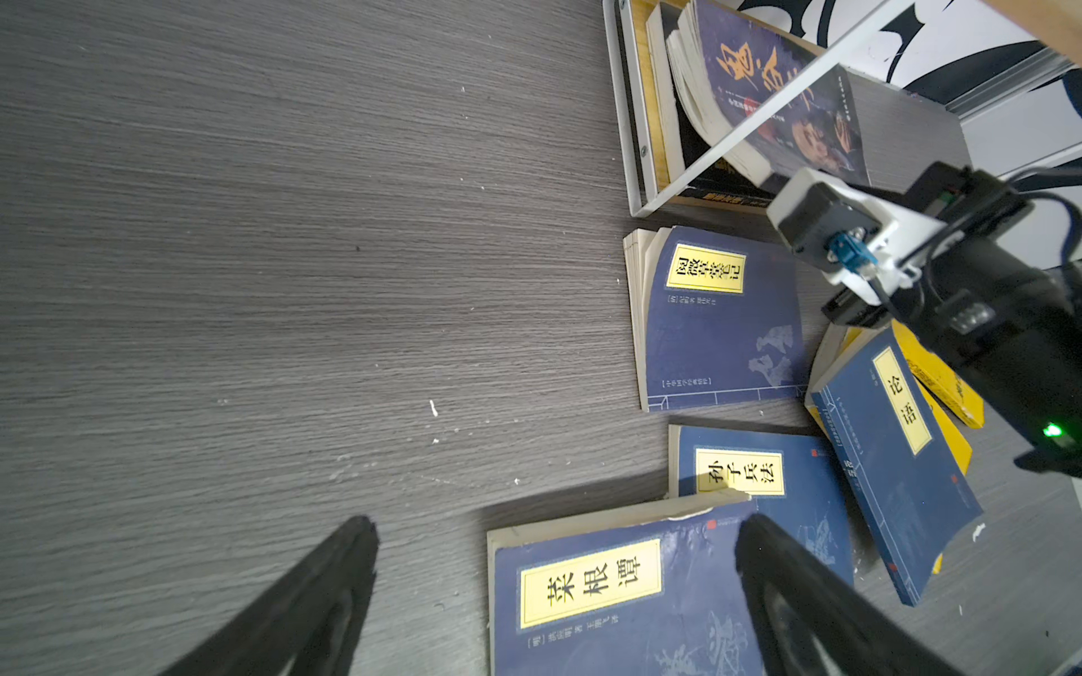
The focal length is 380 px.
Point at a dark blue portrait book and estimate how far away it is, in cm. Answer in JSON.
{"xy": [712, 287], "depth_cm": 30.7}
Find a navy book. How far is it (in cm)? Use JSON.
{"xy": [907, 480], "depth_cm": 33.8}
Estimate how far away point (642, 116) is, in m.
0.295
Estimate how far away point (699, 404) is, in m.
0.295
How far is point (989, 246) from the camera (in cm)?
20.4
